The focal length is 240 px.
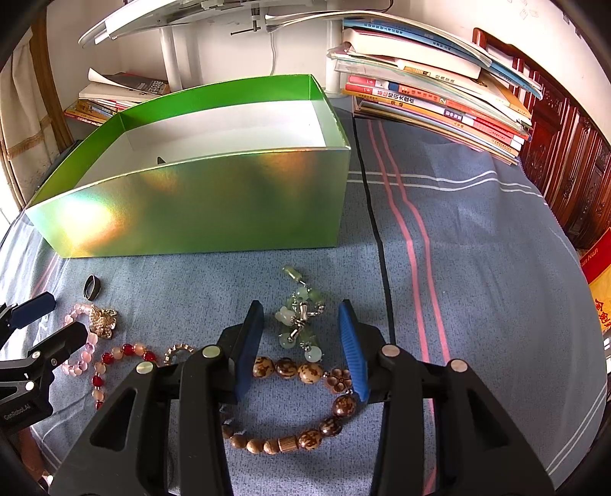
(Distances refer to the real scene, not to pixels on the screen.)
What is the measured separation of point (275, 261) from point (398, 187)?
0.135 metres

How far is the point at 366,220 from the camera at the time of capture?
17.6cm

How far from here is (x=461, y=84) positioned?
0.193 m

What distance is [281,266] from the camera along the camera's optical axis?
5.96 inches

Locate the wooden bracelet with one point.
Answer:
(294, 408)

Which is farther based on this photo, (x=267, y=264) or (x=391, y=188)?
(x=391, y=188)

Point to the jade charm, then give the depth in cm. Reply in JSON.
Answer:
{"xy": [300, 318], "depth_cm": 12.4}

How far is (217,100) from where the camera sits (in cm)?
23.9

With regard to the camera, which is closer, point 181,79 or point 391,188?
point 391,188

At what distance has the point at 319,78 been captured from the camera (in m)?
0.432

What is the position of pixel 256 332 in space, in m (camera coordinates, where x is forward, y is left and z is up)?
(0.101, 0.021, -0.038)

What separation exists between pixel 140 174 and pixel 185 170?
0.090 feet

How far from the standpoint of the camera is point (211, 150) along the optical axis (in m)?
0.250

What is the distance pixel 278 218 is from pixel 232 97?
0.213m

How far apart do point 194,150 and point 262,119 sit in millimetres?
95

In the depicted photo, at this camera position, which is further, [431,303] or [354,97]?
[354,97]

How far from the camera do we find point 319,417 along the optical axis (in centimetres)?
9.5

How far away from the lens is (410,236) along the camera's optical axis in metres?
0.156

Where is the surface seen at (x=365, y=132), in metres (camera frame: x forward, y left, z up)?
(0.265, -0.080, 0.146)
